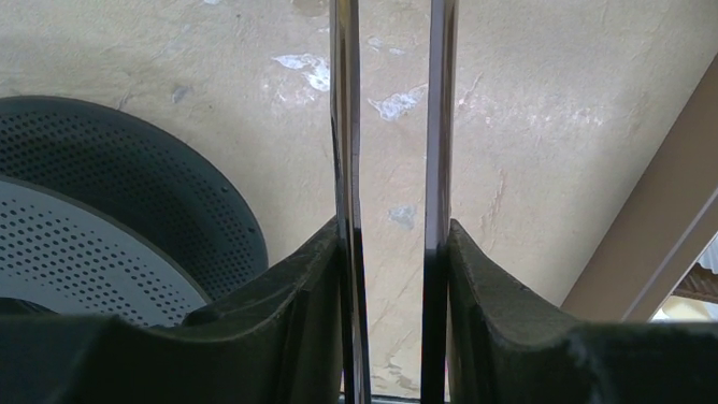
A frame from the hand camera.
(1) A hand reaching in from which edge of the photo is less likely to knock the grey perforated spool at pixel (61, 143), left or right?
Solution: right
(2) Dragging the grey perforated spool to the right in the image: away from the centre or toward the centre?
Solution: toward the centre
